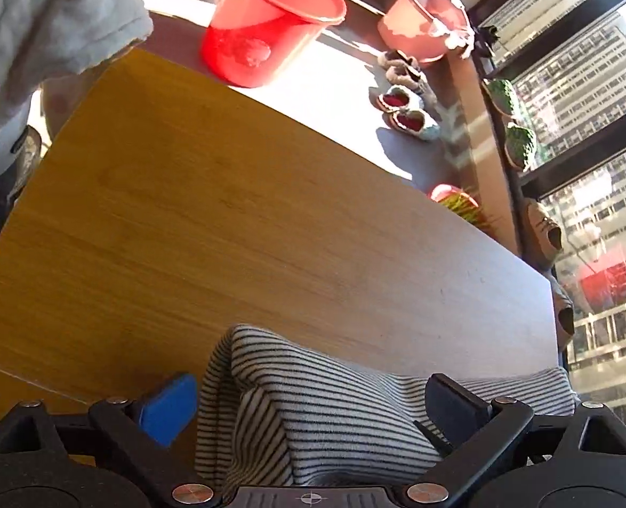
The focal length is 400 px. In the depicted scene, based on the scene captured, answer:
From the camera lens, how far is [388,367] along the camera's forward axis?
28.7cm

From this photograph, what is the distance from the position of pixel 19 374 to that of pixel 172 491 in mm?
162

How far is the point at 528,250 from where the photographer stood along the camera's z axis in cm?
114.5

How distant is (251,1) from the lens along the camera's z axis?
792mm

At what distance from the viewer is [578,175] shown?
3.661ft

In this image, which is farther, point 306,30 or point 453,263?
point 306,30

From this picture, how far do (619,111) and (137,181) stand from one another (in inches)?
58.59

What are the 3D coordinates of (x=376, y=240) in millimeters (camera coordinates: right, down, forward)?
(53, -11, 332)

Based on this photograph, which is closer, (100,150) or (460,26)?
(100,150)

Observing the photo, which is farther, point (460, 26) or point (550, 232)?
point (460, 26)

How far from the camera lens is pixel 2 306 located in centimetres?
16.4

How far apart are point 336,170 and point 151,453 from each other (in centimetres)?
29.7

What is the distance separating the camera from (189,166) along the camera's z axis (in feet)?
0.860

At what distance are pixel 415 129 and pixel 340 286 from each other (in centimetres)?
124.9

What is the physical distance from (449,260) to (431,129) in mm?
1166

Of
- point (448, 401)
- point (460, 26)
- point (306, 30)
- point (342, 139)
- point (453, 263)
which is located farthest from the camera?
point (460, 26)

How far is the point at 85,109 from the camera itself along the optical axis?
9.18 inches

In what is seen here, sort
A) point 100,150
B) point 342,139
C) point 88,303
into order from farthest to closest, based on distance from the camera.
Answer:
point 342,139 → point 100,150 → point 88,303

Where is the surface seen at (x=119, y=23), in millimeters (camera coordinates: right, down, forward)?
(-96, -118, 159)

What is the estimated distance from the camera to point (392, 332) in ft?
0.995

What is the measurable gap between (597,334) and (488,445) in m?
1.198

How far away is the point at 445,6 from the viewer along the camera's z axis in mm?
1682

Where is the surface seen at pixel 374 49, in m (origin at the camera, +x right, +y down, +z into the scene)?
(0.266, -0.903, 1.580)
